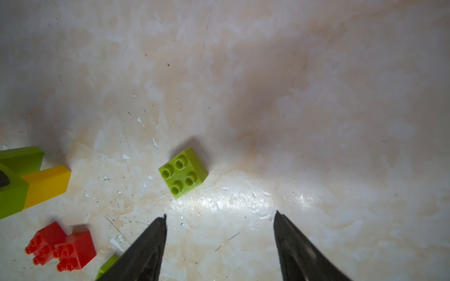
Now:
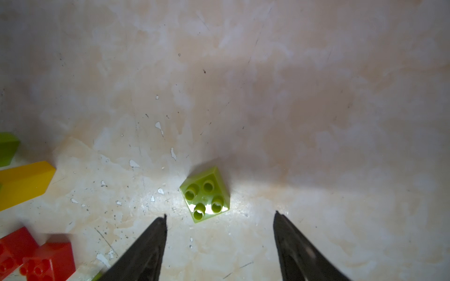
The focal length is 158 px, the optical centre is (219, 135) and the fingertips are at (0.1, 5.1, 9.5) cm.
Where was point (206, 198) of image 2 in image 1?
[181, 175]
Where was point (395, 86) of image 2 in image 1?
[348, 36]
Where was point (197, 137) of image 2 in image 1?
[171, 124]
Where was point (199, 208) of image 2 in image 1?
[176, 184]
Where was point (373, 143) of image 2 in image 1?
[335, 98]
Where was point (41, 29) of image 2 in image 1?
[44, 60]
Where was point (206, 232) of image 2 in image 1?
[193, 209]
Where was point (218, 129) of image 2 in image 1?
[187, 113]
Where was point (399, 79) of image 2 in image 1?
[350, 28]
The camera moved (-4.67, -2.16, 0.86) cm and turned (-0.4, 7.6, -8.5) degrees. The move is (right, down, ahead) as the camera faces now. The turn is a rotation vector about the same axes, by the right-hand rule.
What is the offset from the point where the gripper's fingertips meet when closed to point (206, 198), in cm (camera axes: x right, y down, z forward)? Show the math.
Same point in image 1: (181, 175)
Lens distortion: small
Without the rotation = (181, 175) rotated by (0.4, -7.6, 8.5) degrees = (152, 168)
Disparity in x = 152 − 206 = -54 px
Pixels from centre = 152 − 219 = -67 px
Depth = (focal length × move right − pixels from centre × move ahead) ÷ disparity = (158 × (-4.67) − (-67) × 0.86) ÷ (-54) = (-737.86 − (-57.62)) ÷ (-54) = -680.24 ÷ (-54) = 12.6 cm
Right of the camera ≈ -1.0 cm
Down from the camera ≈ 4.8 cm
From the fingertips = (right, down, depth) − fingertips = (-1.0, 4.8, 12.6) − (0.1, 5.1, 9.5) = (-1.1, -0.3, 3.1) cm
Is that point where the fingertips would close? no
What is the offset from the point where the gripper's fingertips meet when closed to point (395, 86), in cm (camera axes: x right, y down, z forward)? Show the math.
Same point in image 1: (348, 36)
Lens distortion: small
Without the rotation = (348, 36) rotated by (0.4, -7.6, 8.5) degrees = (328, 61)
Disparity in x = 328 − 395 = -67 px
Pixels from centre = 328 − 219 = 109 px
Depth = (focal length × move right − pixels from centre × move ahead) ÷ disparity = (158 × (-4.67) − 109 × 0.86) ÷ (-67) = (-737.86 − 93.74) ÷ (-67) = -831.6 ÷ (-67) = 12.4 cm
Right of the camera ≈ 13.9 cm
Down from the camera ≈ -3.6 cm
From the fingertips = (right, down, depth) − fingertips = (13.9, -3.6, 12.4) − (0.1, 5.1, 9.5) = (13.8, -8.7, 2.9) cm
Is that point where the fingertips would close? no
